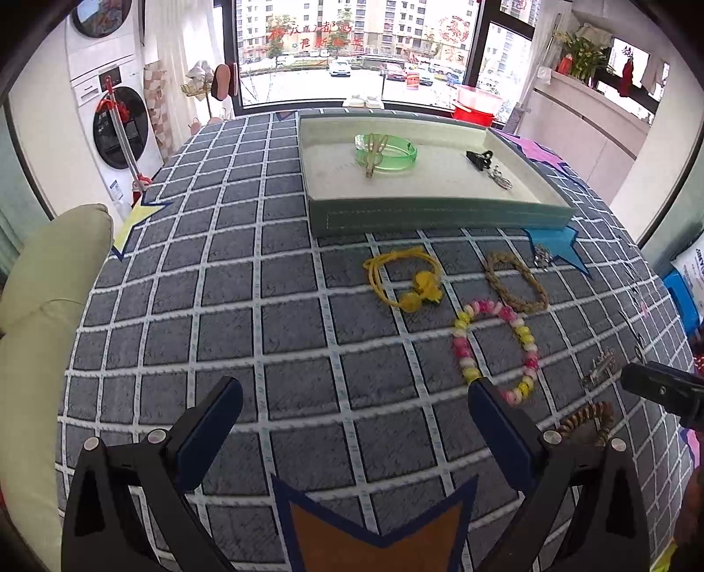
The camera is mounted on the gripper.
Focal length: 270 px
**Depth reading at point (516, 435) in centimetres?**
About 6.6 cm

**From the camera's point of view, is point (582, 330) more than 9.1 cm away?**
Yes

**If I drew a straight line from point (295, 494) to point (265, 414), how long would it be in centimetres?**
About 4.5 cm

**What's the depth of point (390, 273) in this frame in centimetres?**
About 18.6 cm

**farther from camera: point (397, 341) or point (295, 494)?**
Point (397, 341)

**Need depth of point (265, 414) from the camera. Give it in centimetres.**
About 12.8 cm

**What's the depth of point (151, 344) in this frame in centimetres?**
About 14.2 cm

